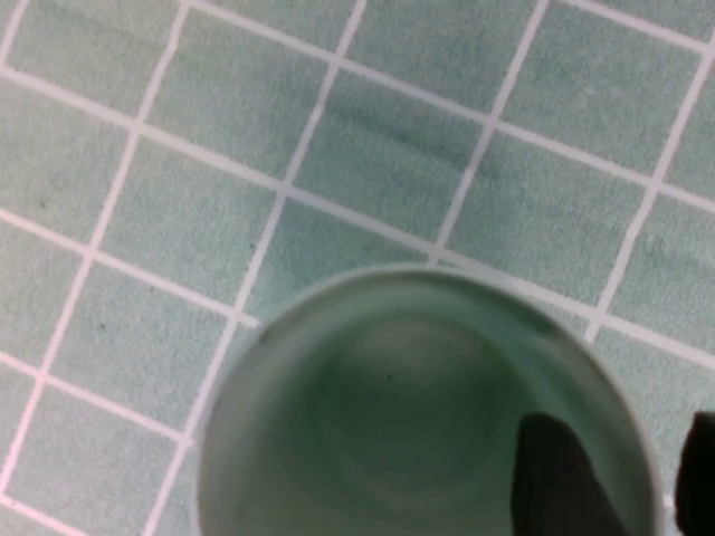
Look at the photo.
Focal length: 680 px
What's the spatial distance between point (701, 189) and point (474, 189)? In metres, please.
0.067 m.
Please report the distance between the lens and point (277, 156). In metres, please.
0.217 m.
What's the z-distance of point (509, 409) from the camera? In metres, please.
0.203 m.
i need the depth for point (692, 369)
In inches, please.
8.0 in.
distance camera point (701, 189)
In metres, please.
0.206 m.
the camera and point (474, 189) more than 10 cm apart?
Yes.
